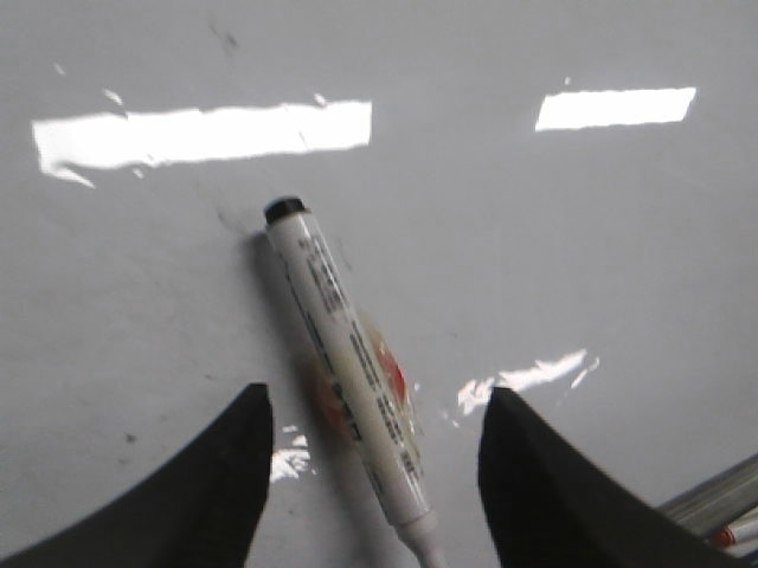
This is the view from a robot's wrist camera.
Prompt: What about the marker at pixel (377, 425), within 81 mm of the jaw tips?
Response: Yes

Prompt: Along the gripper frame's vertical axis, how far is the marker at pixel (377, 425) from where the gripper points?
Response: 35 mm down

